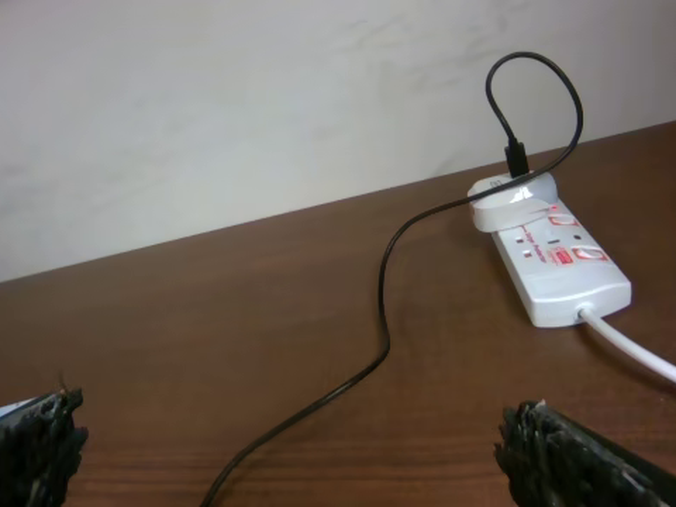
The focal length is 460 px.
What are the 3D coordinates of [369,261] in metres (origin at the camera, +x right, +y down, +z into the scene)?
(0.032, 0.008, 0.482)

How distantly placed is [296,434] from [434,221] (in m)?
0.290

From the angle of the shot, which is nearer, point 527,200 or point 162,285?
point 527,200

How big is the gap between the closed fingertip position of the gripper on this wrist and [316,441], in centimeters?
22.9

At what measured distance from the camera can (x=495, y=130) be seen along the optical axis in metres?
0.585

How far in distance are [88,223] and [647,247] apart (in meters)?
0.706

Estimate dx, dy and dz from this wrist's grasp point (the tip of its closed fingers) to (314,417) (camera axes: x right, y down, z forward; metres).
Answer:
(-0.008, 0.081, 0.229)

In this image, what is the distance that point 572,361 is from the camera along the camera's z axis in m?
0.310

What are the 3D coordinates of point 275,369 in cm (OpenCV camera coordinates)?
(-5.3, 9.6, 37.6)

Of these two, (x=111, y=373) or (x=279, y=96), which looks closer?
(x=111, y=373)

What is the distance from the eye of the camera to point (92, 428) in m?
0.371

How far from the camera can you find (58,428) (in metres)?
0.083

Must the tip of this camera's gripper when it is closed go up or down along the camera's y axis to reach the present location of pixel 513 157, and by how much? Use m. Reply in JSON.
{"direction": "up", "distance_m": 0.117}

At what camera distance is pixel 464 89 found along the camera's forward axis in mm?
561

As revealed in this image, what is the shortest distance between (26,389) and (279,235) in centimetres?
33.5

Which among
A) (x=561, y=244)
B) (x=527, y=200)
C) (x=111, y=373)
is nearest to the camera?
(x=561, y=244)

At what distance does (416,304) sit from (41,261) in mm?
656

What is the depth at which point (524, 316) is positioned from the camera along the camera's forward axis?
1.170 feet

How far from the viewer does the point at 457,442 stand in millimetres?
279

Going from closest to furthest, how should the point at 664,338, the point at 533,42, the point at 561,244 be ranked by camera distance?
the point at 664,338
the point at 561,244
the point at 533,42

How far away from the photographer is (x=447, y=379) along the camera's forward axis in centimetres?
32.3

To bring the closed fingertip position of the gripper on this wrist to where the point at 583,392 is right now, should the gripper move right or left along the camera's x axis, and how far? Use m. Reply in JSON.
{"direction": "right", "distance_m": 0.156}

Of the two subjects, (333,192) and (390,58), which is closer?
(390,58)

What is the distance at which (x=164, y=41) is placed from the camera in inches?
21.50

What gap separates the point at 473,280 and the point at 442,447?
167 millimetres

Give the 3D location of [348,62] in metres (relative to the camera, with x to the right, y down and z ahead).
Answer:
(0.012, -0.229, 0.551)

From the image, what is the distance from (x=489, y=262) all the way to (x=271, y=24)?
0.368 metres
